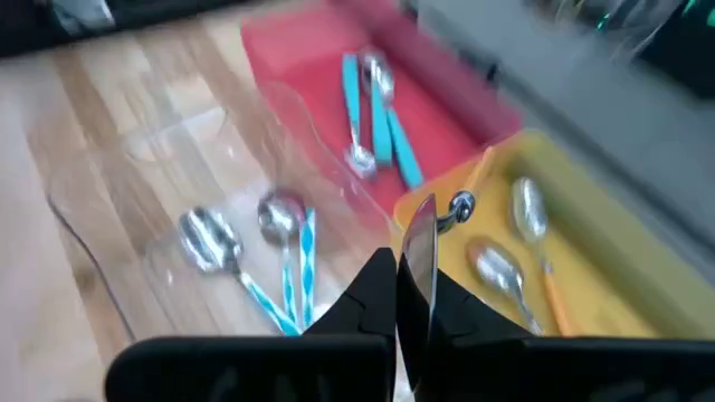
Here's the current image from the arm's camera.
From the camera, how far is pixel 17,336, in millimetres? 266 mm.
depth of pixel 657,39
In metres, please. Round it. 1.73 m.
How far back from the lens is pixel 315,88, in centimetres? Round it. 44 cm.
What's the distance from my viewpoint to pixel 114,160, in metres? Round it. 0.35 m.
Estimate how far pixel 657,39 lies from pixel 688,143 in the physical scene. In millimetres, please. 545 mm.
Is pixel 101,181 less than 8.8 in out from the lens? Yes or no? No.
